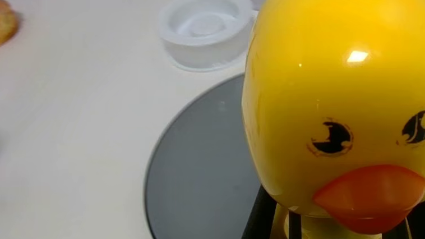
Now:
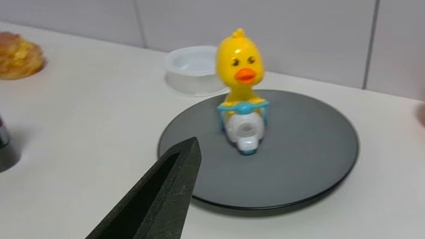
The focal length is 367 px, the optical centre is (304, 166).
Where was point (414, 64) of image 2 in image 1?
out of view
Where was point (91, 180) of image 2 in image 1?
[66, 230]
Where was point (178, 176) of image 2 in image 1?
on the gripper
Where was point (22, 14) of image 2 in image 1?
out of view
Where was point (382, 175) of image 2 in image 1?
out of view
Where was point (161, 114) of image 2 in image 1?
[159, 103]
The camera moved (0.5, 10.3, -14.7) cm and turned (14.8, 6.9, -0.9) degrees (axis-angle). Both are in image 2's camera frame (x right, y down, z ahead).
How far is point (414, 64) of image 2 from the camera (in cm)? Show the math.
In image 1: out of view, so can't triangulate
Depth ≈ 53.3 cm
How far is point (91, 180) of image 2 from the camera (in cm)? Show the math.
In image 1: (66, 230)
Lens distortion: small
Corrected for the turn = (66, 230) rotated by (-14.8, -6.9, 0.9) degrees = (-30, 342)
Disparity in y = 342 - 180 = 162 px
Pixels from centre = 342 - 166 = 176 px
Depth = (focal length · move down - pixels from centre · move ahead) / disparity = (367 · 10.3 - 176 · (-14.7)) / 162 = (3780.1 - (-2587.2)) / 162 = 6367.3 / 162 = 39.3 cm
